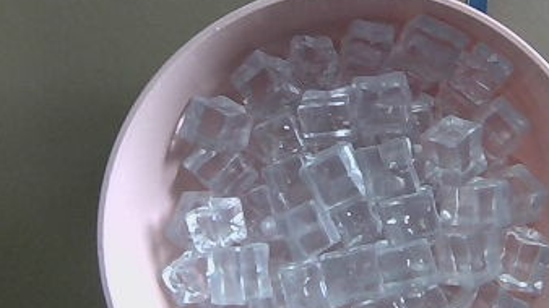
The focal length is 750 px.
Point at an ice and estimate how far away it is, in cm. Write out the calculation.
Position in the image: (528, 255)
Endpoints: (519, 291), (535, 230)
Apparent size = sqrt((535 - 519)^2 + (291 - 230)^2) = 63 px
Actual size ≈ 2.8 cm
Distance = focal length * actual size / apparent size = 750 * 2.8 / 63 = 33.3 cm
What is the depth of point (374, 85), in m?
0.333
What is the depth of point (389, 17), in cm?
32.4
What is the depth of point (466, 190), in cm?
32.7
